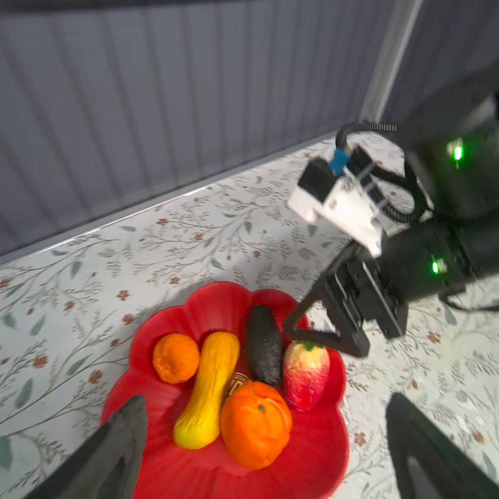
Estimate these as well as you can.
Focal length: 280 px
Q1. From the camera's view, which of right or left makes the statement 'the smaller orange at pixel (177, 356) lies to the ___ of the avocado' untrue?
A1. right

Q2. If every pixel's x is replaced by the image width minus x, which side of the smaller orange at pixel (177, 356) does the strawberry at pixel (307, 362) land on, left or right?
A2. left

